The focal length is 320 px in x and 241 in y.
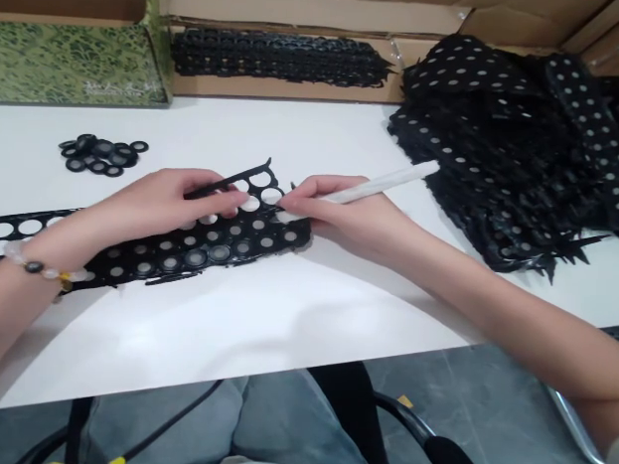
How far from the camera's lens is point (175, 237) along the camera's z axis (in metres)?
0.289

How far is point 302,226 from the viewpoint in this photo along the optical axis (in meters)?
0.291

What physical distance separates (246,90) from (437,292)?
0.385 meters

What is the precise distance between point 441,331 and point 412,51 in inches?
21.60

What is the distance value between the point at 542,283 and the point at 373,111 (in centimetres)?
34.0

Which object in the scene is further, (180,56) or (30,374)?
(180,56)

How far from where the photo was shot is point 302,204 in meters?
0.262

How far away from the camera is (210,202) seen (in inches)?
9.75

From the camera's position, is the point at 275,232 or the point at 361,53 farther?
the point at 361,53

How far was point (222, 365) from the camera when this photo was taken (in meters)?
0.248

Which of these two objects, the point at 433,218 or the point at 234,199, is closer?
the point at 234,199

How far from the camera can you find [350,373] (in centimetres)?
55.6

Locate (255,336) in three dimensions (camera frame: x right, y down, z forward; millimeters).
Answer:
(-46, 117, 264)

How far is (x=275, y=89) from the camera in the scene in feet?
1.374

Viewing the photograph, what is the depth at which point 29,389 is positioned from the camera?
0.211m

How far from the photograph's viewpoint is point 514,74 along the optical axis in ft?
1.278

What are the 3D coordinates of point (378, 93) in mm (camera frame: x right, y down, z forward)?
(93, -254, 459)

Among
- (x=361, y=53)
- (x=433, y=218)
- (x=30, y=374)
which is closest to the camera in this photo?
(x=30, y=374)

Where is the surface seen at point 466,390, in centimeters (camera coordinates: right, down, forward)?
(48.5, 65.8, 105.3)

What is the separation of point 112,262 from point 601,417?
0.419m

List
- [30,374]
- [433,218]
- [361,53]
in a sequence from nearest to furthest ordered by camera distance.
[30,374] < [433,218] < [361,53]

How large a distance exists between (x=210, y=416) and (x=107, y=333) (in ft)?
0.595

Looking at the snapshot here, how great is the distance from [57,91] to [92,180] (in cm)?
13.8
